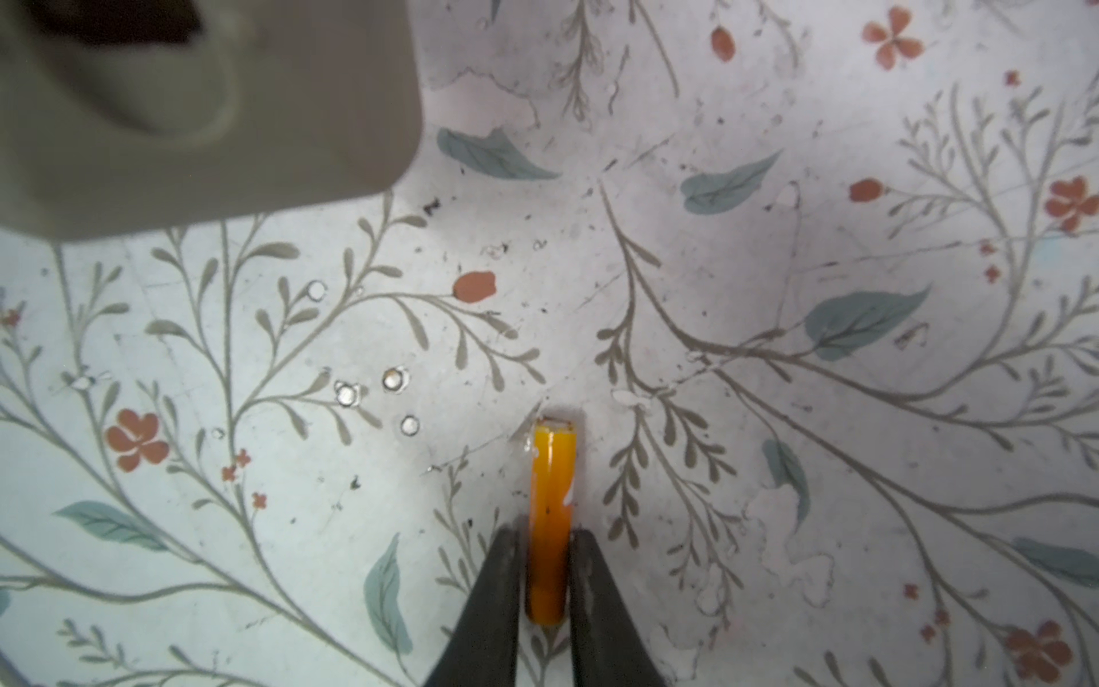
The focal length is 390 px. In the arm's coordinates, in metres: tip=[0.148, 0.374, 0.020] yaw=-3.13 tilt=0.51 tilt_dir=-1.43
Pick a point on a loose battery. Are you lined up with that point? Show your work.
Loose battery: at (551, 476)
Going straight down, the gripper lands at: (540, 553)
Gap right in the image ≈ 0.003 m
Gap up in the image ≈ 0.020 m
Image right, in the arm's axes = (cos(yaw), sin(yaw)) = (cos(-3.13), sin(-3.13)) = (-1.000, -0.012)
Image up, in the arm's axes = (-sin(yaw), cos(yaw)) = (0.012, -1.000)
Move = gap right · image right + gap up · image up = 0.003 · (-1.000, -0.012) + 0.020 · (0.012, -1.000) = (-0.003, -0.020) m
New position = tip + move = (0.148, 0.374) + (-0.003, -0.020) = (0.145, 0.354) m
Length of the move = √((-0.003)² + (-0.020)²) = 0.02022 m
Lined up (within 0.02 m)? 0.02022 ≥ 0.02, so no
